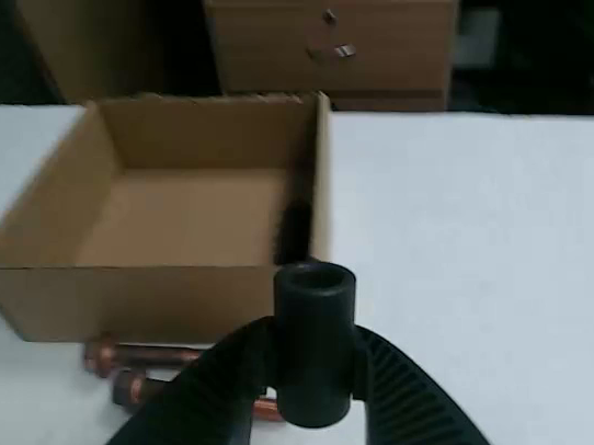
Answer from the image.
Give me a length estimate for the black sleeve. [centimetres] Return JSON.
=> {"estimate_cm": 4.1}
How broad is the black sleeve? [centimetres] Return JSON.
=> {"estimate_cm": 2.0}
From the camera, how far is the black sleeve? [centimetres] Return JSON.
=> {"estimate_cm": 11.2}
